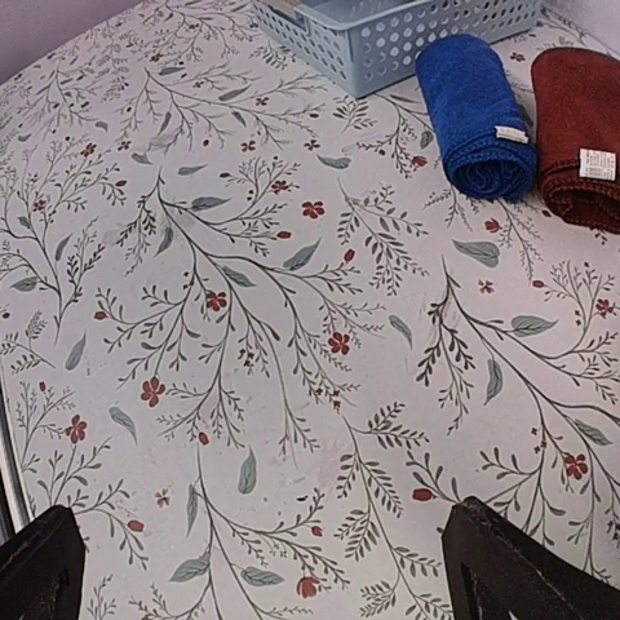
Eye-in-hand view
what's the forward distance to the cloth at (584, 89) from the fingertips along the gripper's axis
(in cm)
Roughly 21 cm.
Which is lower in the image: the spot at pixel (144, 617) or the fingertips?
In the image, the spot at pixel (144, 617) appears lower than the fingertips.
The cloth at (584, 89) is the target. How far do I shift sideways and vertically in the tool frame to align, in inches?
The gripper should go 9 in right and 5 in up.
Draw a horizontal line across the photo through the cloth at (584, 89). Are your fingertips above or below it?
In the photo, the fingertips are below the cloth at (584, 89).
